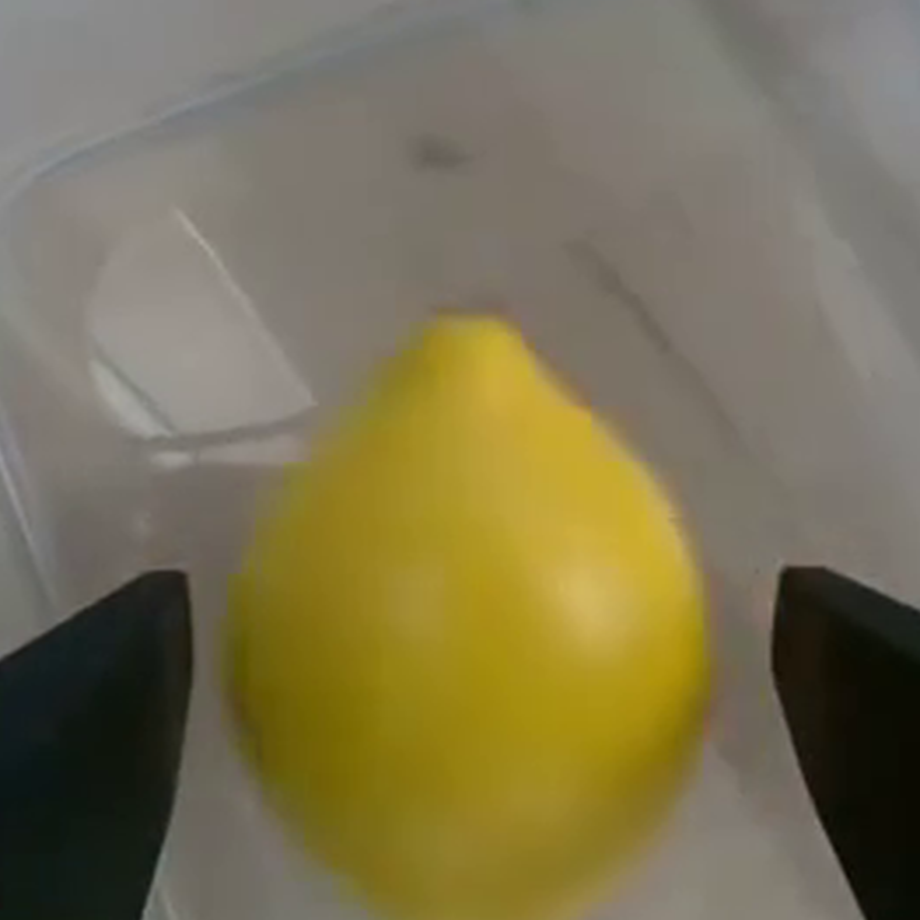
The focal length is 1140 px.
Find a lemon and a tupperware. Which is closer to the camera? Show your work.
Lemon: pixel (470, 641), depth ≈ 10.0 cm
Tupperware: pixel (823, 250), depth ≈ 13.0 cm
Comparison: 10.0 < 13.0
Closer to the camera: lemon
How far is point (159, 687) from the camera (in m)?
0.095
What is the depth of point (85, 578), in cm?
13.3
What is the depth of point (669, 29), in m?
0.130
